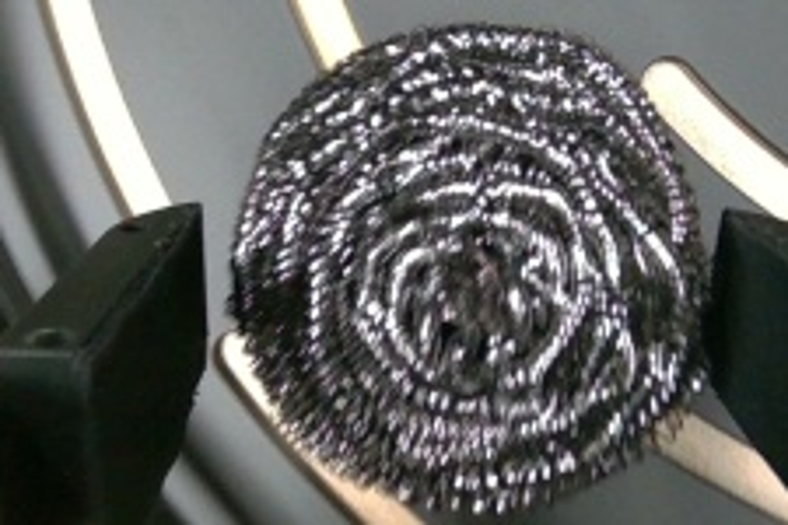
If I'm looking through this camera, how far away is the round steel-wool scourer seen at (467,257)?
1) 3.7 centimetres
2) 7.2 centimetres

2) 7.2 centimetres

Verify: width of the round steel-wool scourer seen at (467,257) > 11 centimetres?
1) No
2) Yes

1) No

